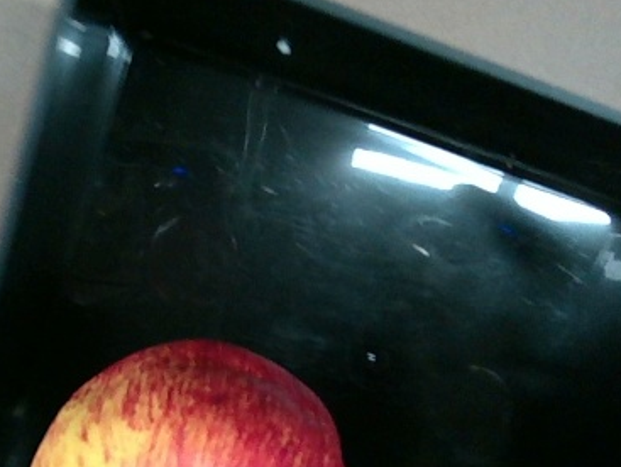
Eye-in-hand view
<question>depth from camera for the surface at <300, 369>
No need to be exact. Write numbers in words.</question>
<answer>thirty-one centimetres</answer>
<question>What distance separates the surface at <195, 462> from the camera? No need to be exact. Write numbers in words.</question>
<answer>eleven centimetres</answer>
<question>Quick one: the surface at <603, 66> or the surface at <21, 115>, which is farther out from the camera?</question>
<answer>the surface at <603, 66></answer>
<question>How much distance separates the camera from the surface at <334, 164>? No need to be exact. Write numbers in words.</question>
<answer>thirty centimetres</answer>
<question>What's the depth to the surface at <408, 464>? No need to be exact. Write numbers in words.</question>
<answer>thirty-three centimetres</answer>
